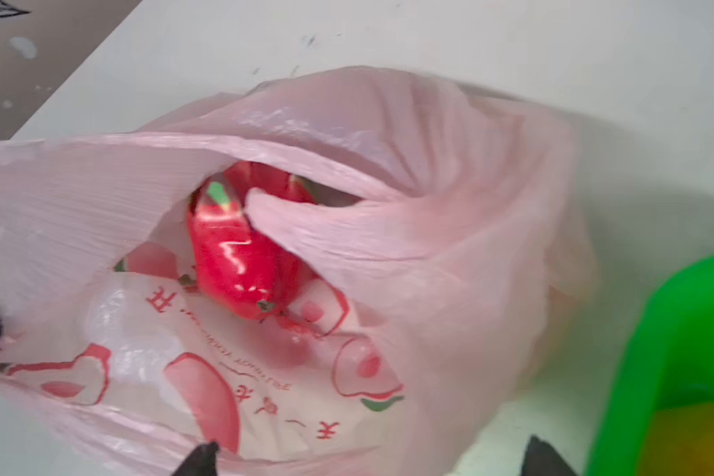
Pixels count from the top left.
[request] As pictured, is the red dragon fruit at [234, 262] to the left or the right of the gripper fingers?
A. right
B. left
[reply] B
[request] would the gripper's fingertips end up beyond the red dragon fruit at [234, 262] after going 0.1 m forward?
A. No
B. Yes
[reply] A
